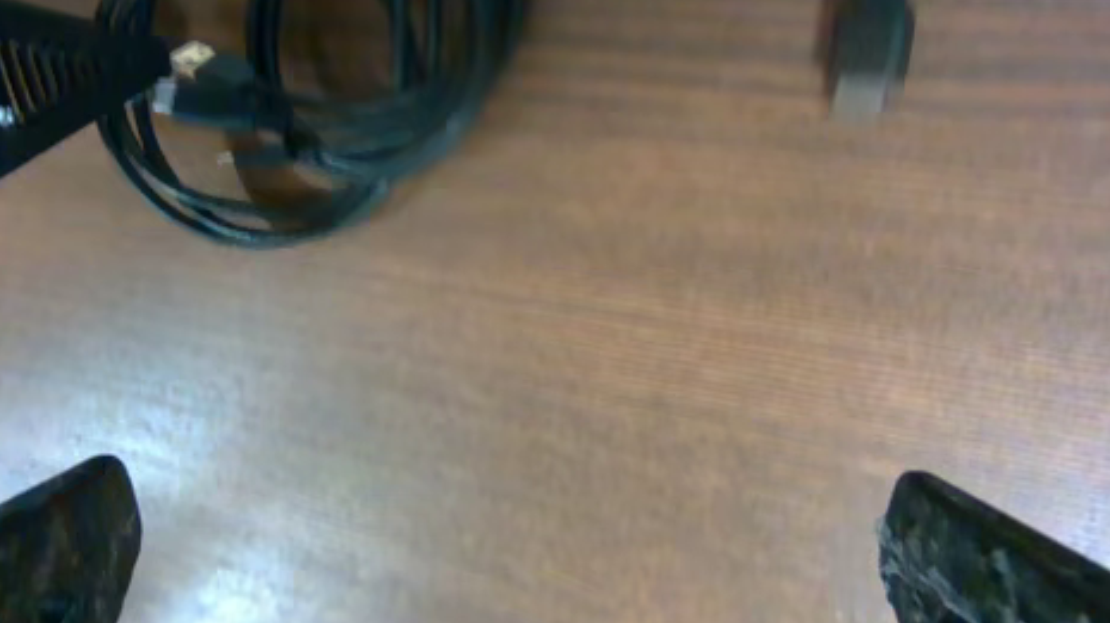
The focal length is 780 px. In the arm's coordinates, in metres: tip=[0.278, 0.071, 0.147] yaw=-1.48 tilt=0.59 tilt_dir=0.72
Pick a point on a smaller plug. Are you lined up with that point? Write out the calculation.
Smaller plug: pixel (870, 46)
Spot straight below the gripper: (704, 366)
Gap right in the picture ~ 0.048 m
Gap up in the picture ~ 0.095 m
Picture right, in the arm's axes = (cos(yaw), sin(yaw)) = (cos(-1.48), sin(-1.48)) = (0.091, -0.996)
Picture up, in the arm's axes = (-sin(yaw), cos(yaw)) = (0.996, 0.091)
Move = gap right * picture right + gap up * picture up = 0.048 * (0.091, -0.996) + 0.095 * (0.996, 0.091) = (0.099, -0.039) m
Goal = tip + move = (0.278, 0.071) + (0.099, -0.039) = (0.377, 0.032) m
Distance to move = sqrt(0.099**2 + (-0.039)**2) = 0.106 m
Lined up (within 0.02 m)? 0.106 >= 0.02, so no
